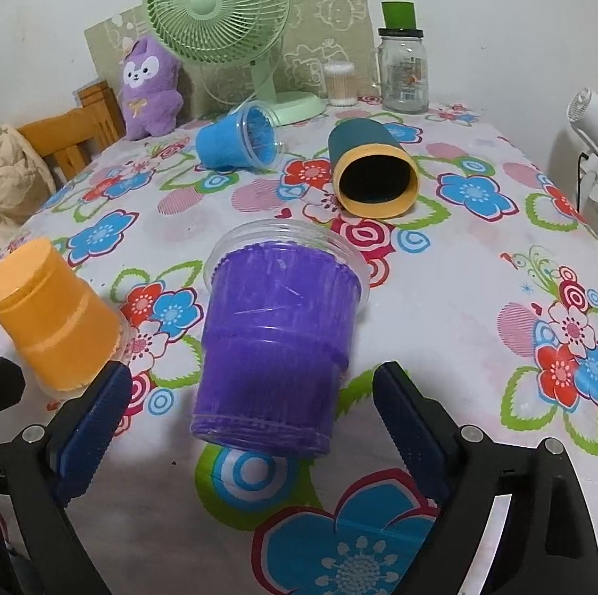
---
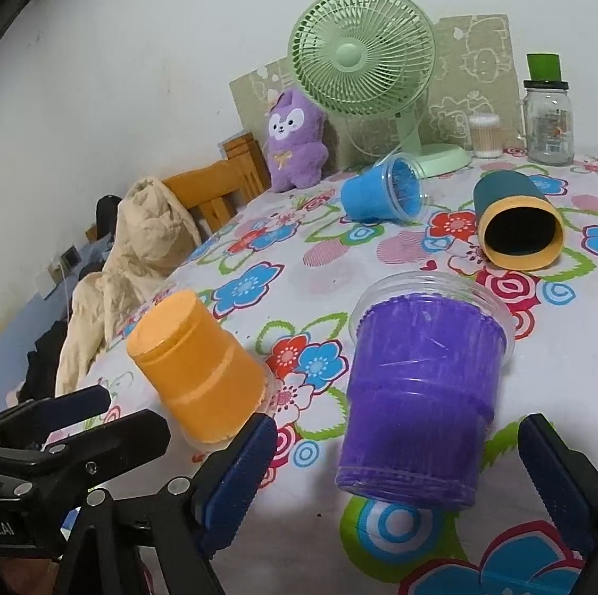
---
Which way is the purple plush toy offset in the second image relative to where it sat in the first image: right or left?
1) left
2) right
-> 2
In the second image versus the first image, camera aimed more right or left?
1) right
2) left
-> 2
